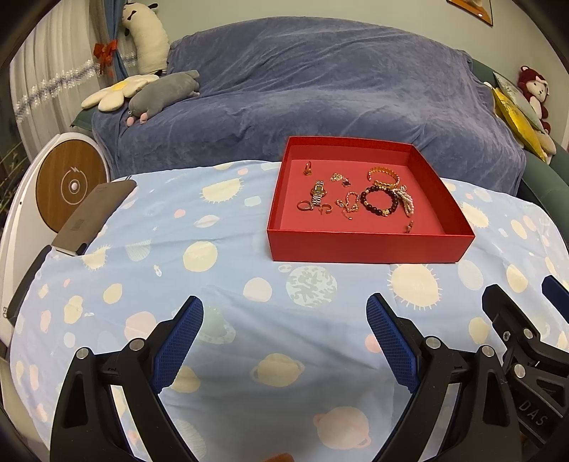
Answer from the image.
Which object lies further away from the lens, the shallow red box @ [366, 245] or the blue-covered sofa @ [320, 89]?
blue-covered sofa

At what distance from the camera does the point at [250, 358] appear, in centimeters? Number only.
17.1

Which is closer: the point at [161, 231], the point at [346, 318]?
point at [346, 318]

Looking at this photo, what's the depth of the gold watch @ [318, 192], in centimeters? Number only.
30.9

